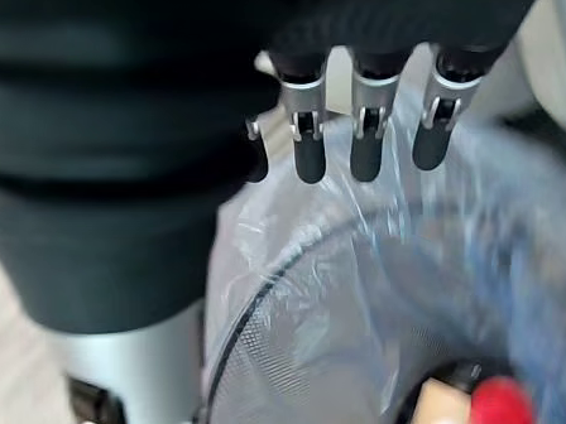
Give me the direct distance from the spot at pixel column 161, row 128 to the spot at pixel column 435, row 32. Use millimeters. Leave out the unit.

48

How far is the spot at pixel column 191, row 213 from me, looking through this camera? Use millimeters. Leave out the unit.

96

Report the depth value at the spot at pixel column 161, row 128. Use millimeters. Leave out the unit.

73

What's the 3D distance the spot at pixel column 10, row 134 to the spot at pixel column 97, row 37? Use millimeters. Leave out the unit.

24

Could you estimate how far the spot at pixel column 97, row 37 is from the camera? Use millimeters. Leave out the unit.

64

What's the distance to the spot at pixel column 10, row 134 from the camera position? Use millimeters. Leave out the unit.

72

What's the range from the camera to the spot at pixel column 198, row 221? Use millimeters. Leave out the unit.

99

